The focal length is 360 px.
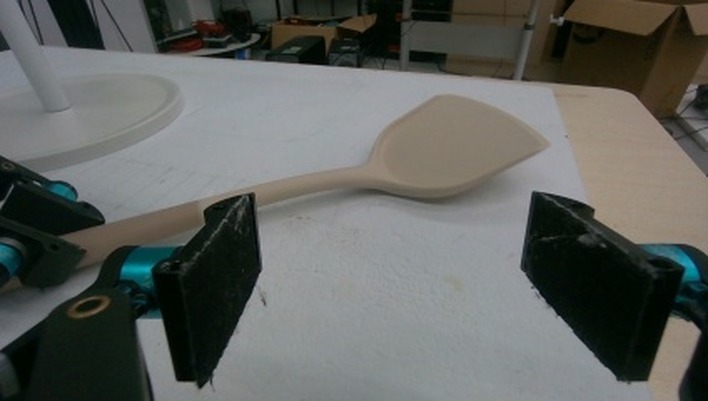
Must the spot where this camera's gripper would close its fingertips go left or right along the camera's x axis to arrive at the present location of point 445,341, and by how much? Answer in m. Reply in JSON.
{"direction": "right", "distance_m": 0.027}

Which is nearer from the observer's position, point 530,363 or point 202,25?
point 530,363

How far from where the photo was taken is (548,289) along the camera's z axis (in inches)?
3.62

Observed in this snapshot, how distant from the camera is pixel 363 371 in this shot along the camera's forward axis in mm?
132

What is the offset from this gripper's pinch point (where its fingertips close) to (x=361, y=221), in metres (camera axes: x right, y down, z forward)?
(-0.004, 0.003, 0.092)

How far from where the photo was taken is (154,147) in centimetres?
28.6

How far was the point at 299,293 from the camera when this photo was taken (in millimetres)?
163

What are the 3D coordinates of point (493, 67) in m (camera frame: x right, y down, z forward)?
(0.860, -0.818, 2.205)

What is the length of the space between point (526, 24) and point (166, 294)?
193.4 centimetres

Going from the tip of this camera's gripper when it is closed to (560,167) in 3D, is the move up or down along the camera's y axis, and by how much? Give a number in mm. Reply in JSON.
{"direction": "up", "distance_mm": 31}

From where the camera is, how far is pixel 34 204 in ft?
0.563

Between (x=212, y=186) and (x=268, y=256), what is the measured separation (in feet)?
0.270

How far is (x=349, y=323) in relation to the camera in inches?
5.89

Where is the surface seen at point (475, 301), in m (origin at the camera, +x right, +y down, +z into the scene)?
(0.053, 0.043, 0.157)

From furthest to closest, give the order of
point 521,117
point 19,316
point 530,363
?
point 521,117
point 19,316
point 530,363

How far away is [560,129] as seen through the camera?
293 millimetres

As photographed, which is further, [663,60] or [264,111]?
[663,60]

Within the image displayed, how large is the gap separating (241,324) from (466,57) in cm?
250.9

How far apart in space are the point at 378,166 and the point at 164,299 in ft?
0.593

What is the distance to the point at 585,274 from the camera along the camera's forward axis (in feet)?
0.254

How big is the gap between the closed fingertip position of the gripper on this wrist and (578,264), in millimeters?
53

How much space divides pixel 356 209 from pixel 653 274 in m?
0.161

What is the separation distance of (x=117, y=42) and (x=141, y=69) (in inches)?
80.99

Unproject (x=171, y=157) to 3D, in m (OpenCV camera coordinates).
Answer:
(-0.137, -0.033, 0.272)

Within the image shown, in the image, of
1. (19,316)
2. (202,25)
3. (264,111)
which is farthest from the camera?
(202,25)

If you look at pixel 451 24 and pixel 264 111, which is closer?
pixel 264 111

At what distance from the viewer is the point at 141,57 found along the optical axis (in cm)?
52.4
